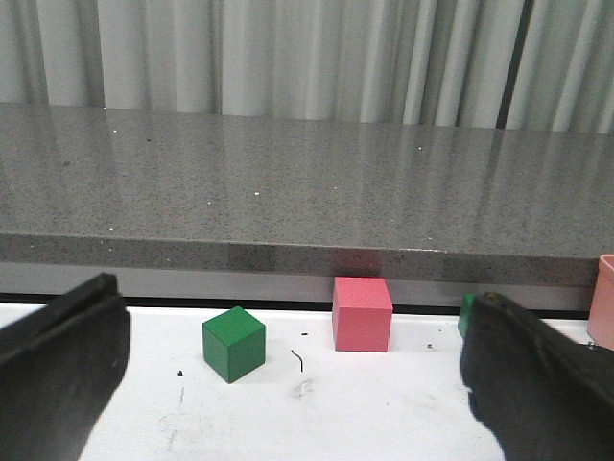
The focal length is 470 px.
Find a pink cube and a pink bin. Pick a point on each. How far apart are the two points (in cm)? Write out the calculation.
Pink cube: at (361, 300), depth ≈ 52.0 cm
Pink bin: at (598, 324), depth ≈ 55.7 cm
Gap in the image plane ≈ 28.4 cm
Depth gap = 55.7 - 52.0 = 3.7 cm
Straight-line distance = sqrt(gap in the image plane^2 + depth gap^2) = sqrt(28.4^2 + 3.7^2) = 28.6 cm
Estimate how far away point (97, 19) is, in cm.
104.9
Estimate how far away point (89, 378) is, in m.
0.083
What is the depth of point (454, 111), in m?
1.117
